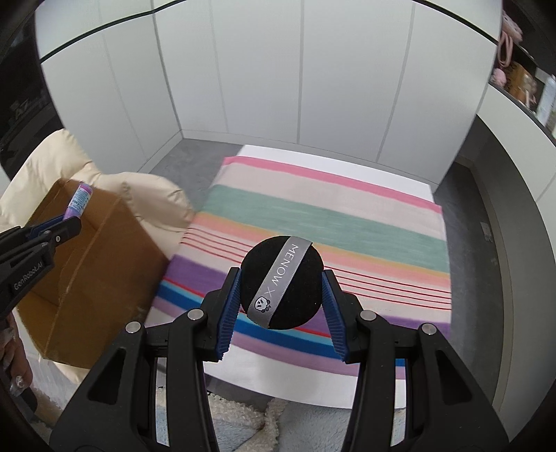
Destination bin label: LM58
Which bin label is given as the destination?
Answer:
The destination bin label is LM58.
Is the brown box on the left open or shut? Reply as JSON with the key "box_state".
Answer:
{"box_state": "open"}
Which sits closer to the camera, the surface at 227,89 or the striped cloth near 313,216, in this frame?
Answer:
The striped cloth near 313,216
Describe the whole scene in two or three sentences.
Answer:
A dark gripper holds a round black item with a grey band over a surface covered by a striped cloth. A brown open box stands on the left, with another gripper near it holding a small tube-like item. Pale panels stand behind the cloth, and patterned fabric lies around it.
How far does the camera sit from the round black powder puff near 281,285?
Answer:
0.101 m
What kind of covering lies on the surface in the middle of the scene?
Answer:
It is a cloth with multicoloured stripes.
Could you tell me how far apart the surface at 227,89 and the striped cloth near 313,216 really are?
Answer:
1.011 m
